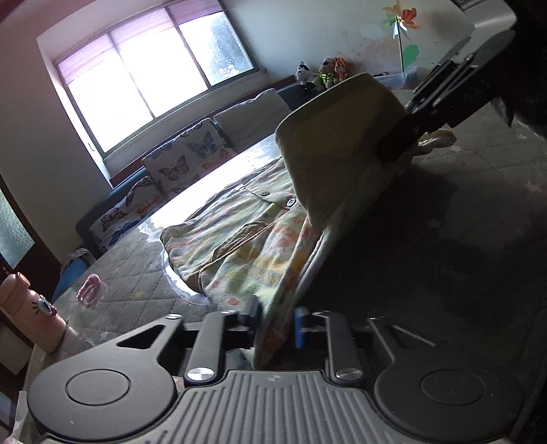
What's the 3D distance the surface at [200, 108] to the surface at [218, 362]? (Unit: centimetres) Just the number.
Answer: 285.5
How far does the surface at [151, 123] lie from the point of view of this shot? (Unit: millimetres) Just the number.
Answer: 2271
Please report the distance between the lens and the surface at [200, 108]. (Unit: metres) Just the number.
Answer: 2.390
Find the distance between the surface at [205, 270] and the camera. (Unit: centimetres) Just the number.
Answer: 24.4
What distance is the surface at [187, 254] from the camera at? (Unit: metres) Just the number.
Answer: 0.335
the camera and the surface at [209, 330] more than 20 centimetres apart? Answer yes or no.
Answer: No
